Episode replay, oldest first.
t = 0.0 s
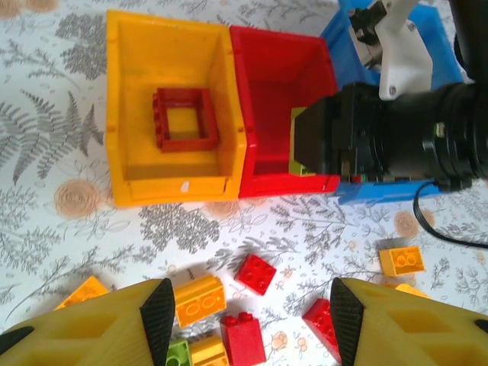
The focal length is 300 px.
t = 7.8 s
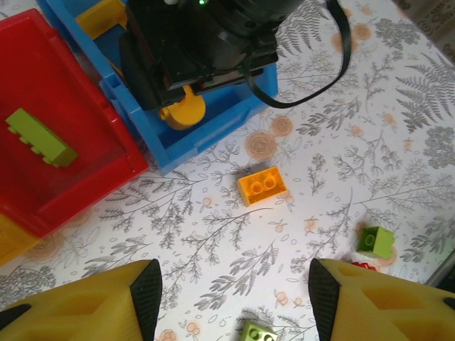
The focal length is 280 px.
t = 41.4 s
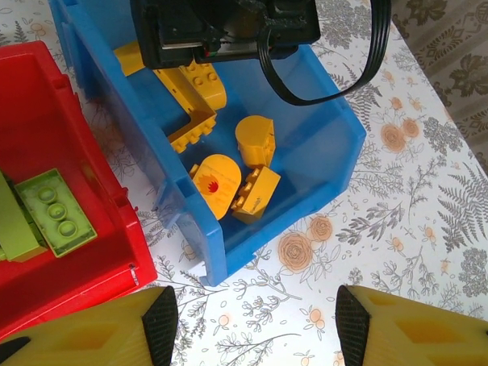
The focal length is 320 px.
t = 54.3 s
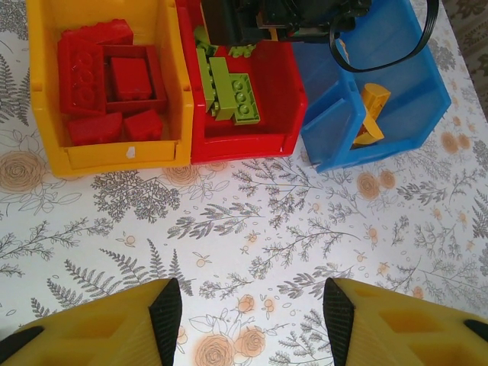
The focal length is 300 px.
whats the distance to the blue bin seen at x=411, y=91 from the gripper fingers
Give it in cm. 38.3
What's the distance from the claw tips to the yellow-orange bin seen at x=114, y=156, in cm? 21.7
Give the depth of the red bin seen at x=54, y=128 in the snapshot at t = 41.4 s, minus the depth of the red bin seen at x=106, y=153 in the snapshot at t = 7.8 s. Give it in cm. -4.5
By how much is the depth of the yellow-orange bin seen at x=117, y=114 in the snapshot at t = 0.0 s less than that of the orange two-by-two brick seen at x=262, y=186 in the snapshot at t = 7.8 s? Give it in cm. 6.1
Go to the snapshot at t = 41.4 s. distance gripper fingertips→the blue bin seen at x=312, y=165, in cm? 21.8
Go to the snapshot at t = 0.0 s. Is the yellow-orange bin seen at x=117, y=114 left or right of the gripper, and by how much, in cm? left by 11.2
